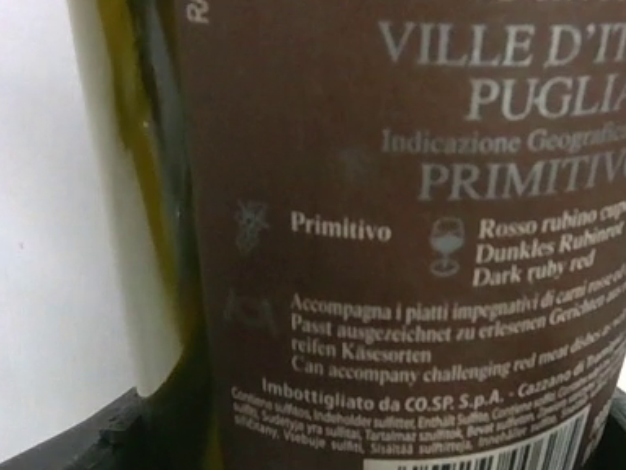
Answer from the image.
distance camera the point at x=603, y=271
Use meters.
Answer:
0.075 m from the camera.
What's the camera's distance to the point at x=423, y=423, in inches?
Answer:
The camera is 3.0 in from the point at x=423, y=423.
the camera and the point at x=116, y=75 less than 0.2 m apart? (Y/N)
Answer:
Y.
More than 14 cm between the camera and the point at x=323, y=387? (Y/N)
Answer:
N.
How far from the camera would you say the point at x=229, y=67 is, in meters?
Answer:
I'd say 0.067 m.
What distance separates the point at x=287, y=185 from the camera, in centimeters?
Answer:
About 6.9 cm.
